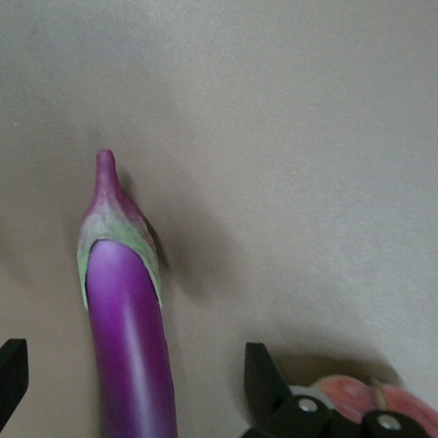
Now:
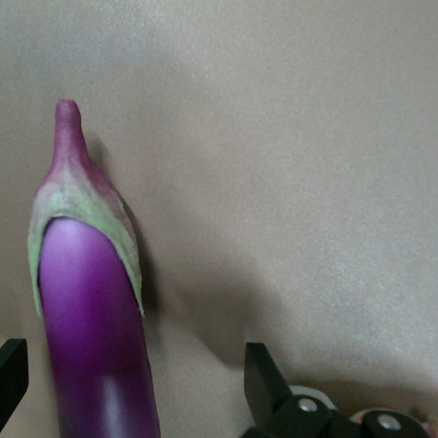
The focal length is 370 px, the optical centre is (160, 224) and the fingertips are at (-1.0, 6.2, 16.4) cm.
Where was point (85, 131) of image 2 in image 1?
[117, 170]
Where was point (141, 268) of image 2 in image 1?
[159, 270]
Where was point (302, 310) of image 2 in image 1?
[282, 302]
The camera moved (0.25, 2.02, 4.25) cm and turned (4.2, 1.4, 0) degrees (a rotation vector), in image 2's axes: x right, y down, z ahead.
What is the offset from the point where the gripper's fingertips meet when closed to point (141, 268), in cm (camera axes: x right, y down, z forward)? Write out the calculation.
Match in image 1: (159, 270)
Lens distortion: small
Corrected for the turn = (159, 270) rotated by (-4.2, -1.4, 0) degrees = (150, 298)
Shift in y = 298 - 268 = 30 px
Pixels from centre = 298 - 224 = 74 px
Depth = (focal length × move down - pixels from centre × move ahead) / shift = (370 × 2.02 - 74 × 4.25) / 30 = (747.4 - 314.5) / 30 = 432.9 / 30 = 14.4 cm
Right of the camera = (x - centre x) × depth / focal length = (141 - 160) × 14.4 / 370 = -0.7 cm
Down from the camera = (y - centre y) × depth / focal length = (268 - 224) × 14.4 / 370 = 1.7 cm
Offset = (right, down, depth) - fingertips = (-0.7, 1.7, 14.4) - (-1.0, 6.2, 16.4) = (0.3, -4.5, -2.0) cm
If I closed now, would that point be between the fingertips? no
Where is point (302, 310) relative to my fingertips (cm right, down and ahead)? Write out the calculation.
Match in image 1: (282, 302)
Lens distortion: small
Corrected for the turn = (282, 302) rotated by (-4.2, -1.4, 0) degrees = (274, 330)
Shift in x = 274 - 302 = -28 px
Pixels from centre = 274 - 160 = 114 px
Depth = (focal length × move right - pixels from centre × move ahead) / shift = (370 × 0.25 - 114 × 4.25) / (-28) = (92.5 - 484.5) / (-28) = -392 / (-28) = 14.0 cm
Right of the camera = (x - centre x) × depth / focal length = (302 - 160) × 14.0 / 370 = 5.4 cm
Down from the camera = (y - centre y) × depth / focal length = (310 - 224) × 14.0 / 370 = 3.3 cm
Offset = (right, down, depth) - fingertips = (5.4, 3.3, 14.0) - (-1.0, 6.2, 16.4) = (6.4, -2.9, -2.4) cm
If I closed now, would that point be between the fingertips? no
